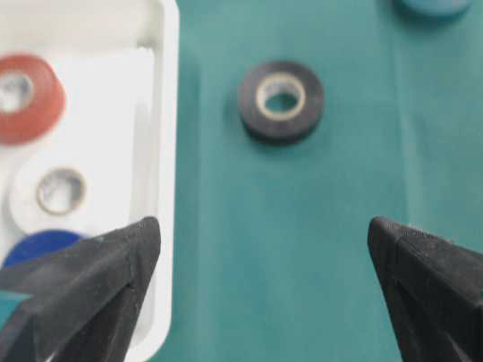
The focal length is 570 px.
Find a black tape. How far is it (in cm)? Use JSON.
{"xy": [282, 130], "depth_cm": 42.9}
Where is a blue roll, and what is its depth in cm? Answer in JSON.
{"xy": [44, 243], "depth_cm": 38.5}
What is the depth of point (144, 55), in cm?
47.5
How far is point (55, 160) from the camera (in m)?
0.424
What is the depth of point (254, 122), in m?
0.432
